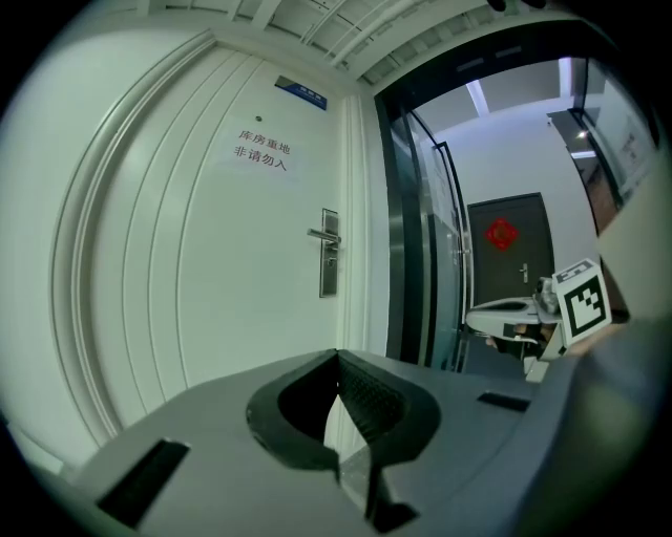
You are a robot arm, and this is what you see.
[request] Which lies at the greater depth: the spot at pixel x=390, y=306 or the spot at pixel x=342, y=265?
[reply] spot at pixel x=390, y=306
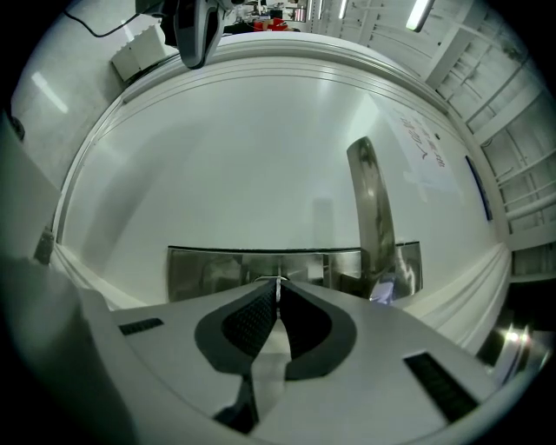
[request] Which lies at the greater depth: the spot at pixel x=218, y=108 or the spot at pixel x=206, y=282?
[reply] spot at pixel x=218, y=108
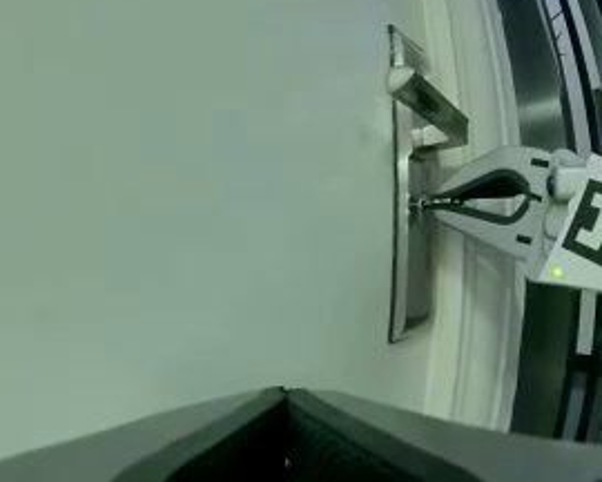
[request] Which lies at the greater depth: the spot at pixel x=308, y=190 or the spot at pixel x=480, y=68?
[reply] spot at pixel x=480, y=68
